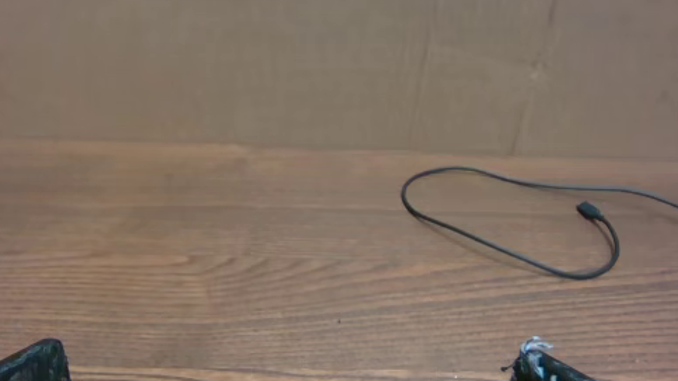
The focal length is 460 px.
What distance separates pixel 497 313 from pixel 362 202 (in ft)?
0.615

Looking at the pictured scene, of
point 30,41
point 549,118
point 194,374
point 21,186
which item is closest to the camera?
point 194,374

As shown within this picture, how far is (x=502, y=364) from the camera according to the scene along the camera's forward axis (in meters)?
0.319

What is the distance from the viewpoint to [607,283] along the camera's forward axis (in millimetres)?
412

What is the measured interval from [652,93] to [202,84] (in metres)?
0.589

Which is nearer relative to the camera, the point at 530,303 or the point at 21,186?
the point at 530,303

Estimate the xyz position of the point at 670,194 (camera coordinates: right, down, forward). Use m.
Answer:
(0.396, 0.005, 0.582)

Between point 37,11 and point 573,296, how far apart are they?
0.645 m

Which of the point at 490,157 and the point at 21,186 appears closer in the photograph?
the point at 21,186

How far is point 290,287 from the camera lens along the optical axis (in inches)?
14.46

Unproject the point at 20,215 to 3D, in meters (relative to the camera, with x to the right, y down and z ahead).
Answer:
(-0.315, 0.024, 0.420)

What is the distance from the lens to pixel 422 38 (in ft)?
1.900

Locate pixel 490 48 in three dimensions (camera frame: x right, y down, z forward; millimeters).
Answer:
(188, -177, 593)

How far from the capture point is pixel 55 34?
0.531m

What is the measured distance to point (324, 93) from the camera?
59.7 centimetres

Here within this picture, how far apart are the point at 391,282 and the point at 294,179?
0.653 ft

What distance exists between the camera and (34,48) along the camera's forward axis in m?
0.535

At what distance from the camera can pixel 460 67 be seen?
600 mm

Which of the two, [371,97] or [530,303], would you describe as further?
[371,97]

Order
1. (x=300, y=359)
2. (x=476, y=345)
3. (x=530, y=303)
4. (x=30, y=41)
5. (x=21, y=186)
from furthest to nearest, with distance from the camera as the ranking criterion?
(x=30, y=41), (x=21, y=186), (x=530, y=303), (x=476, y=345), (x=300, y=359)

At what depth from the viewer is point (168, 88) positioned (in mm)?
574

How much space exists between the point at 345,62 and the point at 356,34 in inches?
1.41

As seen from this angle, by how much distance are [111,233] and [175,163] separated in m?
0.158
